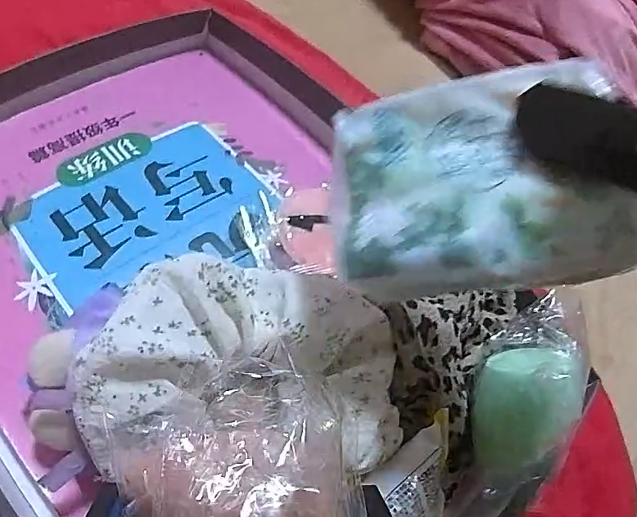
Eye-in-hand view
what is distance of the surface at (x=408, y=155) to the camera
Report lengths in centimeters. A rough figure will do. around 13 centimeters
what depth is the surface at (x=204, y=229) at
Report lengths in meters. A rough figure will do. around 0.22 meters
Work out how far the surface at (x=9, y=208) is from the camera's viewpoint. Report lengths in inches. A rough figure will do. around 8 inches
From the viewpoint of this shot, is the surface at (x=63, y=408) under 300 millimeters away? yep
